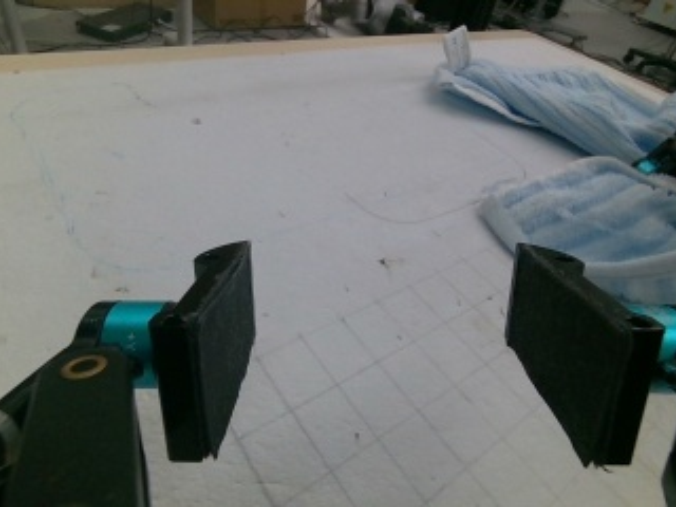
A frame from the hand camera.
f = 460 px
From the towel located at 577,212 to the spot at pixel 241,484 it is 9 in.
The spot at pixel 672,402 has a depth from the camera of 7 in.
The difference in camera distance, the spot at pixel 20,108 minus the spot at pixel 241,332, is 7 in.
